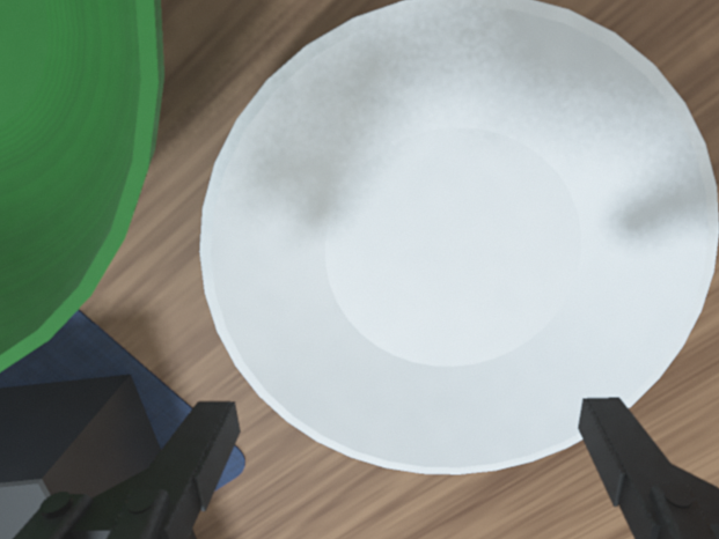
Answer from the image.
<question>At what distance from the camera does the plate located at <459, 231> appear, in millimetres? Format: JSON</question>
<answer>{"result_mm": 157}</answer>
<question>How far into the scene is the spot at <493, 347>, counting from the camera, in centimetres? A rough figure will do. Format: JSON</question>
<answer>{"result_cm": 17}</answer>
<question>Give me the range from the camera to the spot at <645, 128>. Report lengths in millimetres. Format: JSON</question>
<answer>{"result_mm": 126}</answer>
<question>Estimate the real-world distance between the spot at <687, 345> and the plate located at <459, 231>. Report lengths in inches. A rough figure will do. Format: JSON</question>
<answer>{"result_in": 4}</answer>
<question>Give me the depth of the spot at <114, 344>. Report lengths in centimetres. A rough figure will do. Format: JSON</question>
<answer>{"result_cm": 19}</answer>
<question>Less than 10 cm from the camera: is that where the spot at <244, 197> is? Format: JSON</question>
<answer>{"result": false}</answer>
